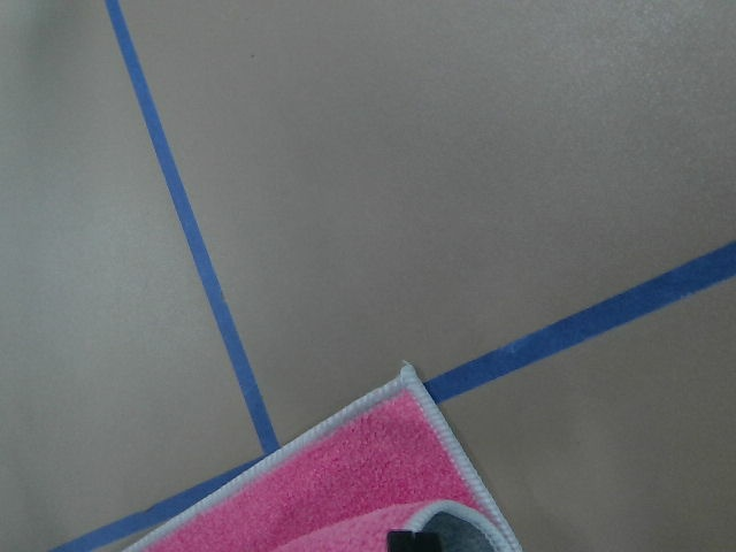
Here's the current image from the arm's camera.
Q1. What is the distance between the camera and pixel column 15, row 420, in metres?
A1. 0.351 meters

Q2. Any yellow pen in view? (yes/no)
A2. no

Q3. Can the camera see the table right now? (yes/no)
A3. yes

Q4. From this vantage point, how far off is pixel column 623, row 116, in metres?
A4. 0.190 meters

